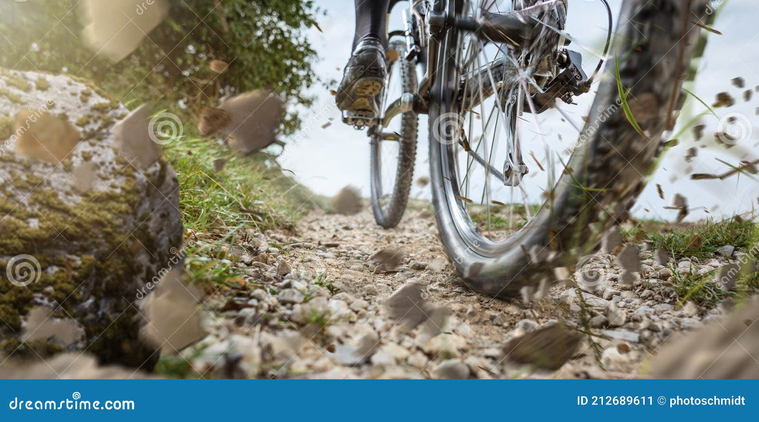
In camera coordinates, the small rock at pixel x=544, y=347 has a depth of 33.9 cm.
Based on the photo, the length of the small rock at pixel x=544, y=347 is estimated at 5.5 cm.
